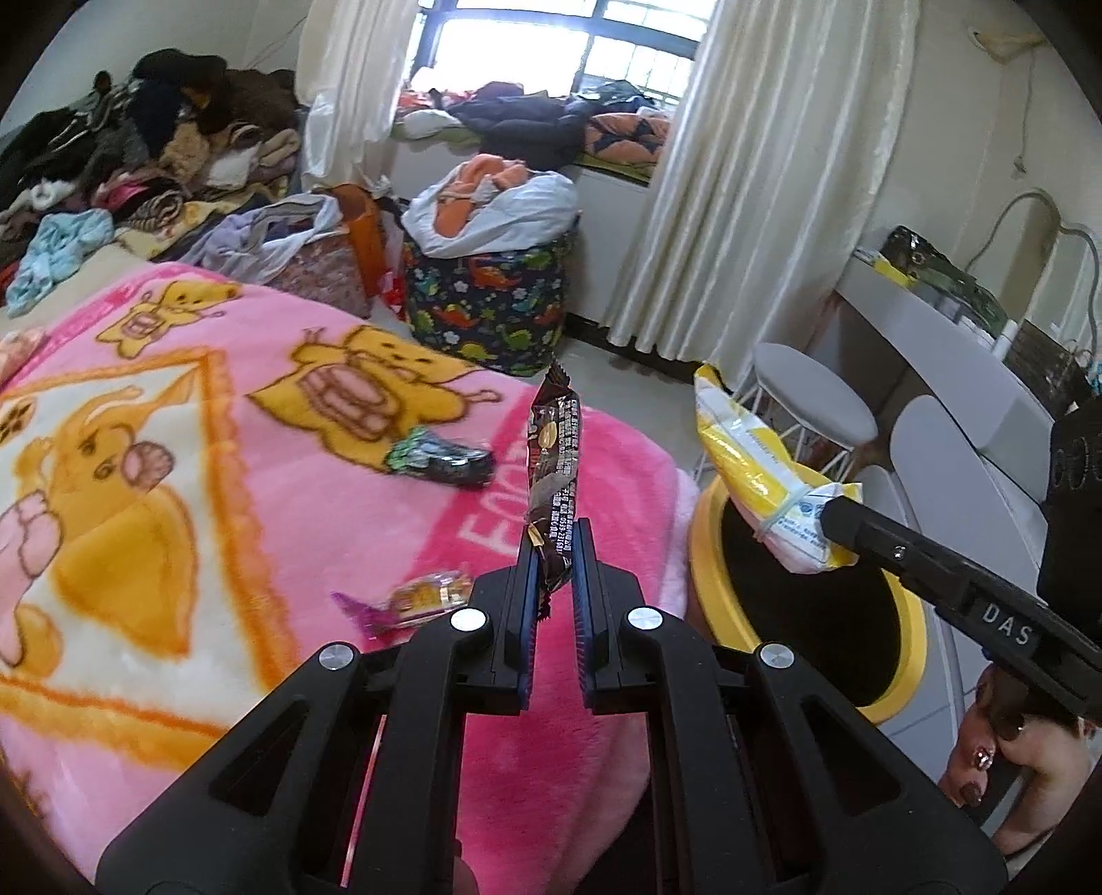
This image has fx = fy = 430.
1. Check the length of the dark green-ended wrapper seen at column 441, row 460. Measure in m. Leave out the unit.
0.079
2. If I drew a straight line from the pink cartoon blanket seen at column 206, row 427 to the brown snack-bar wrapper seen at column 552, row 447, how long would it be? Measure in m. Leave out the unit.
0.305
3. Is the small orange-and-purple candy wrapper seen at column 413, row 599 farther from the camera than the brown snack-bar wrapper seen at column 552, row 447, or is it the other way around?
small orange-and-purple candy wrapper
